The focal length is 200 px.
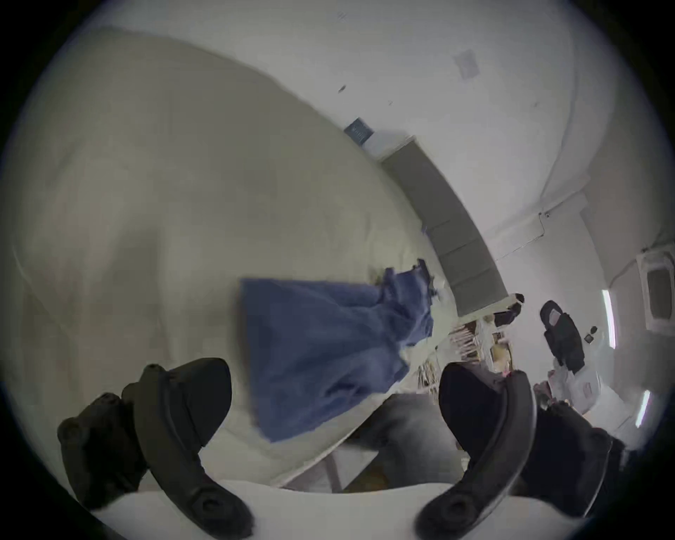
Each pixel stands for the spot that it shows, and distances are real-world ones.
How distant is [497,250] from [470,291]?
4.27m

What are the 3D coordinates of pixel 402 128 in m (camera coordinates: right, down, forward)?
(0.435, -0.969, 1.087)

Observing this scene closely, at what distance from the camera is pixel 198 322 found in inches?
4.87

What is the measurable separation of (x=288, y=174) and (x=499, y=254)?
516.3 centimetres

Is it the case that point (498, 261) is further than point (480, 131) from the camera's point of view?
Yes

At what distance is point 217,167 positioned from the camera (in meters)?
0.19

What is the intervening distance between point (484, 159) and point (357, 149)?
1656mm

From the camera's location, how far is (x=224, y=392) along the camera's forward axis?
0.07 metres

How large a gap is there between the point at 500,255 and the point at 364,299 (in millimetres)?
5095

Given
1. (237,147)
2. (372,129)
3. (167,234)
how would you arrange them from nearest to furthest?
(167,234) < (237,147) < (372,129)

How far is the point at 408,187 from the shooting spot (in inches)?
42.94

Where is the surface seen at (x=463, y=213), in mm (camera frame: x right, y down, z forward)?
(661, -300, 894)

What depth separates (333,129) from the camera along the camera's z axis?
76.7 cm

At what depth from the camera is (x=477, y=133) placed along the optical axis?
3.822 feet

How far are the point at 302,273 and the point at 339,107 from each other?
1108mm

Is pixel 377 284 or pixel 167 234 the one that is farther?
pixel 377 284

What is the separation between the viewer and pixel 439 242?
0.96 meters

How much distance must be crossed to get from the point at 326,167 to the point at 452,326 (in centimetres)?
77.9

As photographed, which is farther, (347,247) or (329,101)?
(329,101)

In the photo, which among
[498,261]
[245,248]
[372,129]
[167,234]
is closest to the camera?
[167,234]

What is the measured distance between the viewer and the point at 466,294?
0.85m

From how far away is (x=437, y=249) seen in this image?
0.96m

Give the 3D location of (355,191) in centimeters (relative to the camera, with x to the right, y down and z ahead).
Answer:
(4.9, -21.5, 51.1)
